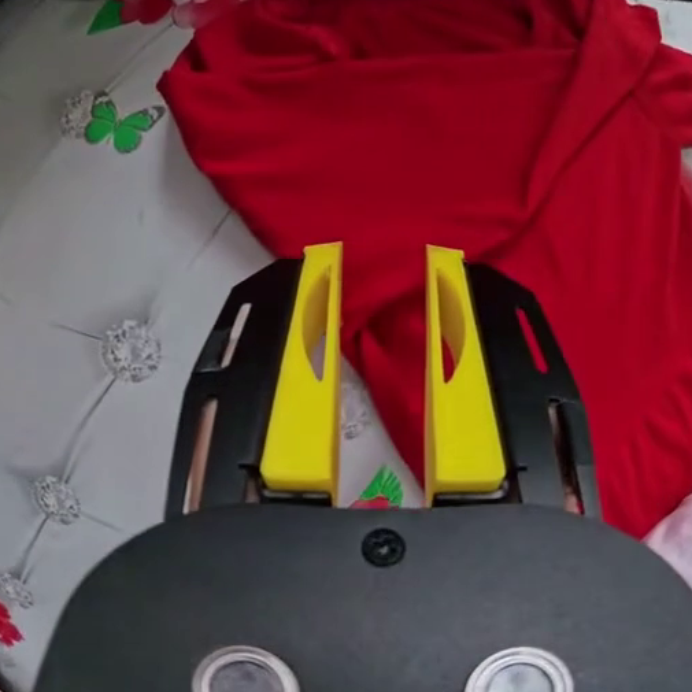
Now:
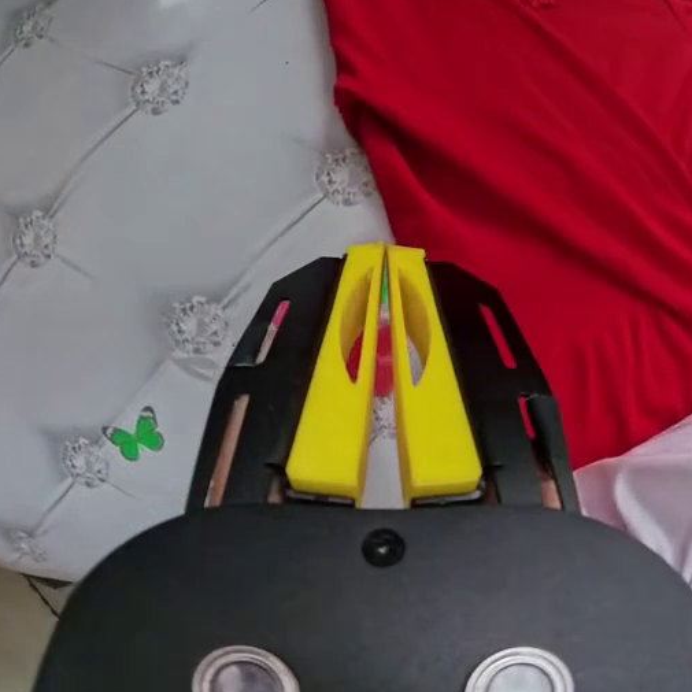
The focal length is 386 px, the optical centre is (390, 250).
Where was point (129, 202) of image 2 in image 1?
[139, 466]
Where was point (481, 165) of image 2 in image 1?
hidden
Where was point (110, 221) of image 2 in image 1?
[127, 483]
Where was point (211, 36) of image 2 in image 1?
[168, 284]
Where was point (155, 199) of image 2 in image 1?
[164, 461]
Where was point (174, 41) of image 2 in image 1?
[131, 293]
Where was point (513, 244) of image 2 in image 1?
hidden
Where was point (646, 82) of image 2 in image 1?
[622, 202]
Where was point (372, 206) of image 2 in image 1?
[372, 429]
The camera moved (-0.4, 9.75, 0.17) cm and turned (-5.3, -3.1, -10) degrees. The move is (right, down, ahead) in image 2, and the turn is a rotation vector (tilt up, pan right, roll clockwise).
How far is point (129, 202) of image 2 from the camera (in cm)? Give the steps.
In image 1: (139, 466)
Lens distortion: too large to triangulate
Estimated depth ≈ 17.0 cm
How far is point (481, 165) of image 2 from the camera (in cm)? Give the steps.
In image 1: hidden, so can't triangulate
Estimated depth ≈ 20.2 cm
